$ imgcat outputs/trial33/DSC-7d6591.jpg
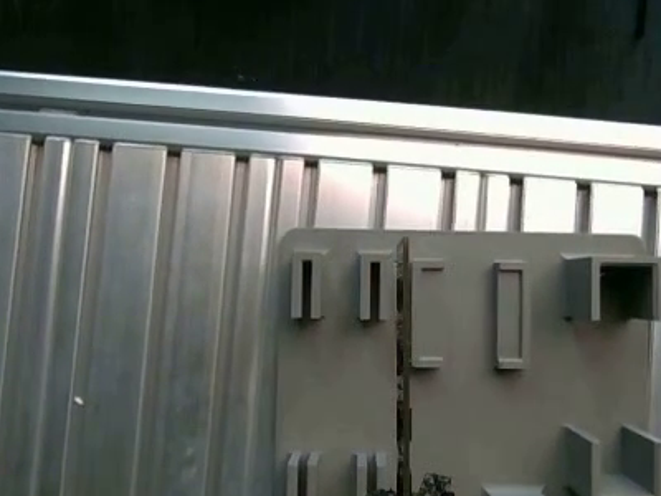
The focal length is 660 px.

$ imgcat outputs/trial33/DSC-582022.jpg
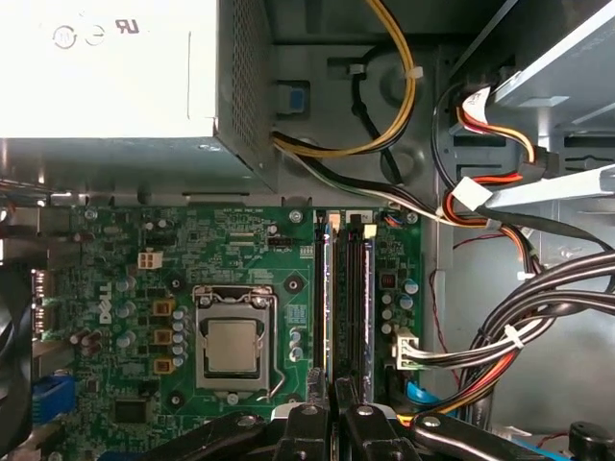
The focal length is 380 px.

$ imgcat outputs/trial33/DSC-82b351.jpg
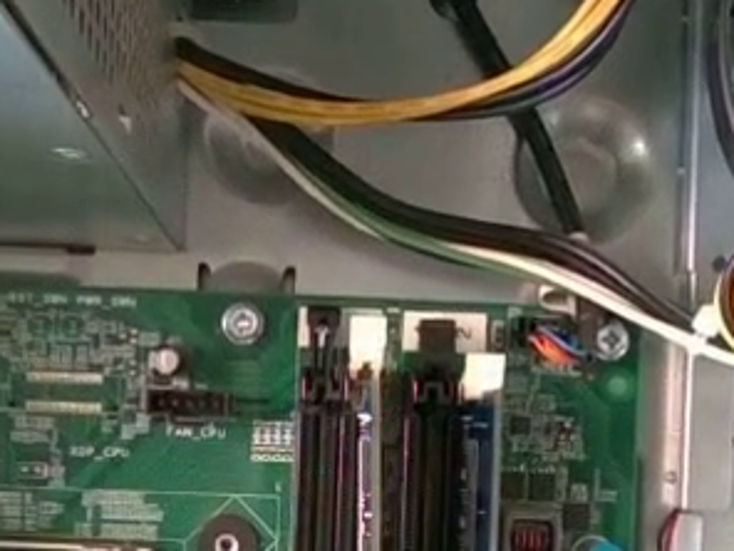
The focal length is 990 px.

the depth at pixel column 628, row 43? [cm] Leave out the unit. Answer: 21.9
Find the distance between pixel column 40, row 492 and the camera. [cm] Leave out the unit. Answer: 18.5
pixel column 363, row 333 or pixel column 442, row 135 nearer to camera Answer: pixel column 363, row 333
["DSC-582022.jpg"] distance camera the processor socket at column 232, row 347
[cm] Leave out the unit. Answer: 23.7
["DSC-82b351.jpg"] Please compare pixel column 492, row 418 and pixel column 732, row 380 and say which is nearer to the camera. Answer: pixel column 492, row 418
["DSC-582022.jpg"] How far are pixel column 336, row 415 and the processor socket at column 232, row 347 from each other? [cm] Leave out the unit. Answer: 13.0
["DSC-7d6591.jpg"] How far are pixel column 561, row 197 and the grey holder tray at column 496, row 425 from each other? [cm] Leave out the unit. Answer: 13.5
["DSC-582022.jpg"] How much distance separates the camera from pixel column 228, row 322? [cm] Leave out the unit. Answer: 23.9
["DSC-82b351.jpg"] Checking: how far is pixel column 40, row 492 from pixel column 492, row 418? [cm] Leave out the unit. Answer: 8.8
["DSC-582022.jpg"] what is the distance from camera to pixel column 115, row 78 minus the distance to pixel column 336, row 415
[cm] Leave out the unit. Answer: -2.0
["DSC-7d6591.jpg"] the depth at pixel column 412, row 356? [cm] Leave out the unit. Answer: 35.3
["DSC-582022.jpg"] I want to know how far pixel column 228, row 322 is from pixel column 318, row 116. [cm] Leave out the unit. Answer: 14.6
